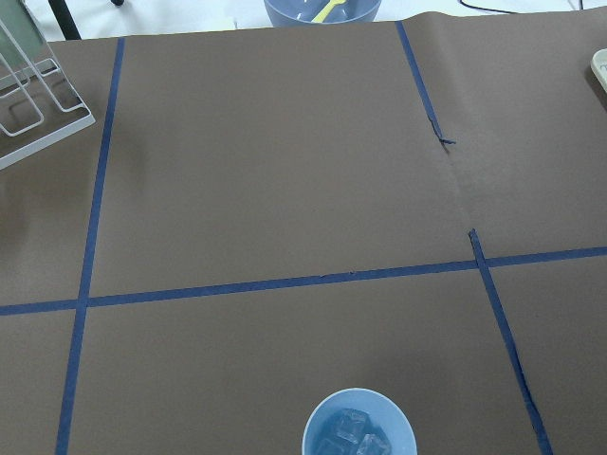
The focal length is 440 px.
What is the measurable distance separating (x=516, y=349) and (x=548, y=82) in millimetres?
377

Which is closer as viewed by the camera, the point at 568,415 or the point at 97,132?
the point at 568,415

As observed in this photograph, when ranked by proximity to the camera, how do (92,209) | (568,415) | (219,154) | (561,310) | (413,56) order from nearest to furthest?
(568,415) → (561,310) → (92,209) → (219,154) → (413,56)

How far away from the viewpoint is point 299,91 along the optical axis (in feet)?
1.878

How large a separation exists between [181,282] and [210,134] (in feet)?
0.639

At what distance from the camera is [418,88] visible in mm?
578

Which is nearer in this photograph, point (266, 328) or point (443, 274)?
point (266, 328)

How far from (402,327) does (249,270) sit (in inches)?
6.29

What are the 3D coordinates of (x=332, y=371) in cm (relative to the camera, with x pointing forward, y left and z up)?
(39.9, -2.6, -12.8)

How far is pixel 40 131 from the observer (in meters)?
0.530

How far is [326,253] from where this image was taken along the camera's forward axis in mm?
458

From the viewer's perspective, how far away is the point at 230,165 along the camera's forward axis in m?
0.512

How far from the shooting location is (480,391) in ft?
1.284

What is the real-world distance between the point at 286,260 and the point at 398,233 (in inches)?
4.83

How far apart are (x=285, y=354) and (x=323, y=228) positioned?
0.456ft

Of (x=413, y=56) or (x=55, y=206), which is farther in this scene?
(x=413, y=56)

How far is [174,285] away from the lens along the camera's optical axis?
438 millimetres

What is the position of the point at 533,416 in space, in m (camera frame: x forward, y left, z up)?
(0.382, -0.199, -0.162)

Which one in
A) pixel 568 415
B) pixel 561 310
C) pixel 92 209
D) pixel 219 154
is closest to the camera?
pixel 568 415

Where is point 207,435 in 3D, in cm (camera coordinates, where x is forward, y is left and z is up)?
(37.2, 8.2, -17.4)

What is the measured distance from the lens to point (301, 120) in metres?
0.548

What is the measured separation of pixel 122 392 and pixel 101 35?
2.131 ft

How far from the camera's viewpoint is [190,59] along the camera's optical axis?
60.0 cm
